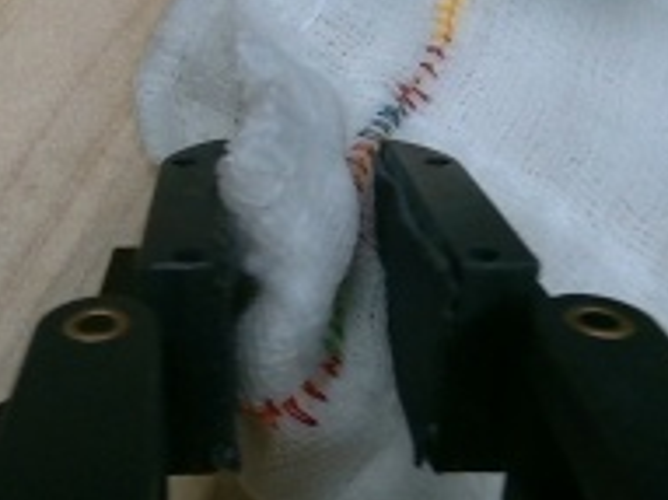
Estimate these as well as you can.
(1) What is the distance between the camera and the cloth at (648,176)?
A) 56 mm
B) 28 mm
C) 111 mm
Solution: C)
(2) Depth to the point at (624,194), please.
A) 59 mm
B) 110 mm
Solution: B)
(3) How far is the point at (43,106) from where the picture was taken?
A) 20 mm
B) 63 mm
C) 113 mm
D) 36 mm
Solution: C)
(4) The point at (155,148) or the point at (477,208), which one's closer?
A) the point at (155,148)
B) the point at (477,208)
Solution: B)
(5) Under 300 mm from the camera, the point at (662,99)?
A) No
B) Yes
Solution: B)
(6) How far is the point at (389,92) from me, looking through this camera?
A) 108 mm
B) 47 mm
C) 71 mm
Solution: A)
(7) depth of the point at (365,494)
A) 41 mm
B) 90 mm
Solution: B)
